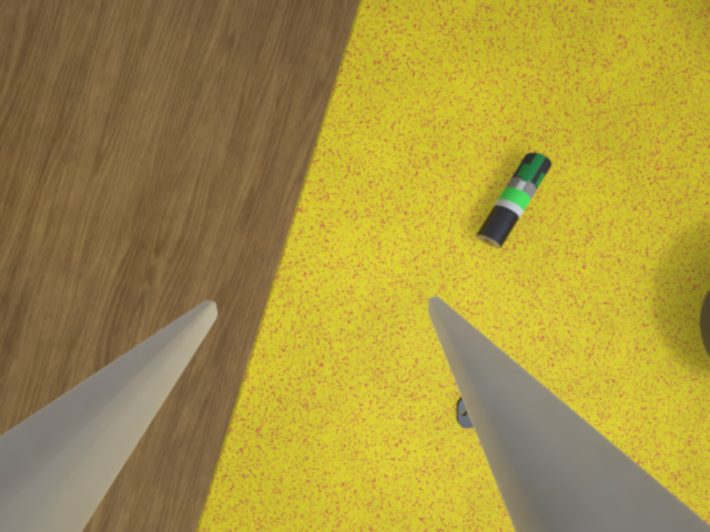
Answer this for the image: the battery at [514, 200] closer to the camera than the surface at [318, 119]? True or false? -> True
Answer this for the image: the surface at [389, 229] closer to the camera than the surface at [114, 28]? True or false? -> True
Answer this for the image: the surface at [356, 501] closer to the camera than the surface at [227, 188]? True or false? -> True
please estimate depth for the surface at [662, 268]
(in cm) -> 24.6 cm
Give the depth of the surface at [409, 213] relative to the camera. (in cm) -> 23.0 cm
